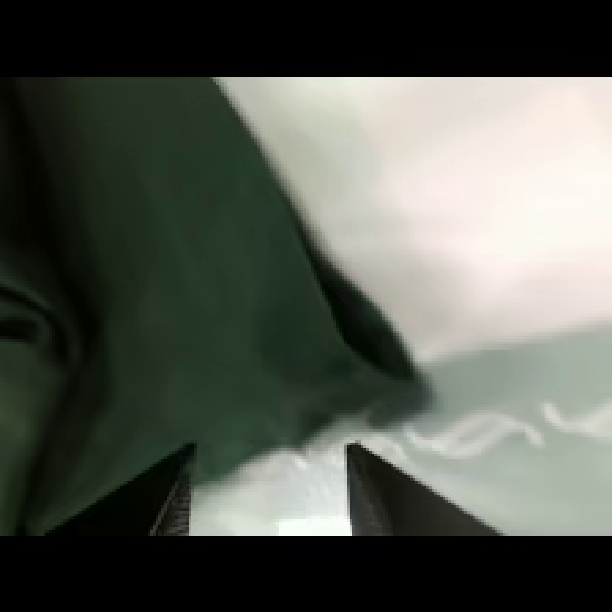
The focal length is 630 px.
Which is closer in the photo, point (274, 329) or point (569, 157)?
point (569, 157)

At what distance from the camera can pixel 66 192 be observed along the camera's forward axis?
7.60 inches

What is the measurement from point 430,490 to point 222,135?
10.2cm

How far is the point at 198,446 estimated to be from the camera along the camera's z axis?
8.60 inches

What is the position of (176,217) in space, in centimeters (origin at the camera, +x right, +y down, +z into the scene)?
(-2.5, -3.5, 17.6)

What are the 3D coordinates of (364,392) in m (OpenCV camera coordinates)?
(0.026, 0.014, 0.166)

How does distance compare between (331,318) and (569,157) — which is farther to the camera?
(331,318)

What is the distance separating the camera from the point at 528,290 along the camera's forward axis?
0.425 feet

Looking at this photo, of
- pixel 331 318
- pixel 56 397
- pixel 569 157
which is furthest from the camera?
pixel 56 397

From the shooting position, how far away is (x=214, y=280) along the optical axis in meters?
0.179

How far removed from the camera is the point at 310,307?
16.3 cm

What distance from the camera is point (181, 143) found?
16.3cm

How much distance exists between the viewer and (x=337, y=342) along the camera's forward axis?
16.3 centimetres

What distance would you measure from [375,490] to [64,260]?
122 mm

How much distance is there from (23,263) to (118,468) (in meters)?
0.085

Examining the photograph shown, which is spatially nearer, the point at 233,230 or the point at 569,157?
the point at 569,157

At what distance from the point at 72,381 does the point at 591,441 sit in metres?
0.166

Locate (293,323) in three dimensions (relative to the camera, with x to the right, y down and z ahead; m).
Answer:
(0.008, -0.004, 0.169)

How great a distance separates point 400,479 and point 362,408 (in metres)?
0.021

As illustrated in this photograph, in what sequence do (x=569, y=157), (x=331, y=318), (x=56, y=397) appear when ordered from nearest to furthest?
(x=569, y=157), (x=331, y=318), (x=56, y=397)

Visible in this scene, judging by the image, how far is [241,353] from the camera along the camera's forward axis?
0.186 m

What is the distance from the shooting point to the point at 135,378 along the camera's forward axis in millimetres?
216

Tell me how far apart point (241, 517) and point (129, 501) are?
3.33 inches
